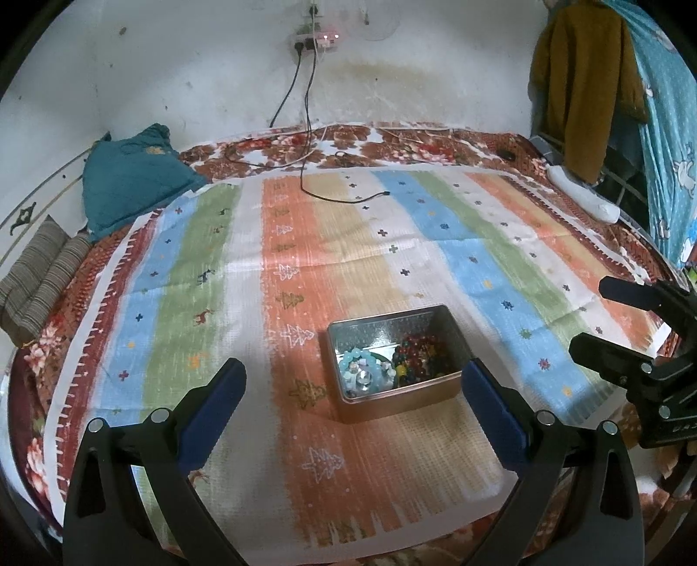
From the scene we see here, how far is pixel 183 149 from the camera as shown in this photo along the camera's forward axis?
2.759ft

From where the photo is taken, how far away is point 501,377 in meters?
0.286

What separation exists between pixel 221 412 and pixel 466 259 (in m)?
0.460

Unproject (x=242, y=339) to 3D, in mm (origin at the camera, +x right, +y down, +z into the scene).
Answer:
(-142, 68, 320)

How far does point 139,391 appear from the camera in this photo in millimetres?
244

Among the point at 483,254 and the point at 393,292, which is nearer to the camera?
the point at 393,292

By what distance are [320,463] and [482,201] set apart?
0.712 m

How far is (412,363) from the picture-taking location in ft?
1.006

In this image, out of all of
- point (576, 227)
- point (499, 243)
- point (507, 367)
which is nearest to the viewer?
point (507, 367)

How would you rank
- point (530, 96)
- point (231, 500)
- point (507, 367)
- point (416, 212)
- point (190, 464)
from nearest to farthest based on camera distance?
point (190, 464) → point (231, 500) → point (507, 367) → point (416, 212) → point (530, 96)

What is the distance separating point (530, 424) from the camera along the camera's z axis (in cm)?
6.0

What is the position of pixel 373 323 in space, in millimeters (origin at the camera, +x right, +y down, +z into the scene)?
(22, 40, 290)

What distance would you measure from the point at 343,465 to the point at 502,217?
652mm

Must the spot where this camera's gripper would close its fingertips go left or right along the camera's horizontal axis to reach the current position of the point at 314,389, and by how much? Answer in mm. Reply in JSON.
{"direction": "left", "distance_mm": 42}

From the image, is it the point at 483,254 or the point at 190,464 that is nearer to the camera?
the point at 190,464

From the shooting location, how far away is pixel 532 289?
16.22 inches

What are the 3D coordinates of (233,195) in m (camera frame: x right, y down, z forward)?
(-0.307, -0.235, 0.614)

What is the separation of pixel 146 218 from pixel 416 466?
775 millimetres

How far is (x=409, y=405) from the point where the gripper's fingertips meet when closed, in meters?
0.160

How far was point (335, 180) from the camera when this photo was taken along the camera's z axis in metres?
0.682

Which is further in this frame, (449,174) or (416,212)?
(449,174)

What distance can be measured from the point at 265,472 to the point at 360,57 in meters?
1.208

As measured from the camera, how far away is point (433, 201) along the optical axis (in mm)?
620

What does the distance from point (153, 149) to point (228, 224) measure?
0.621 m

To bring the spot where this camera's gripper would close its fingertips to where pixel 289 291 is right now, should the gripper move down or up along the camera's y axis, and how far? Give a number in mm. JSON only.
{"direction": "up", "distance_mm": 28}

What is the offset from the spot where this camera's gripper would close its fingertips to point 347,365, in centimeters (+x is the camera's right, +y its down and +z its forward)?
(-0.6, 5.6, 17.1)

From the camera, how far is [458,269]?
435 mm
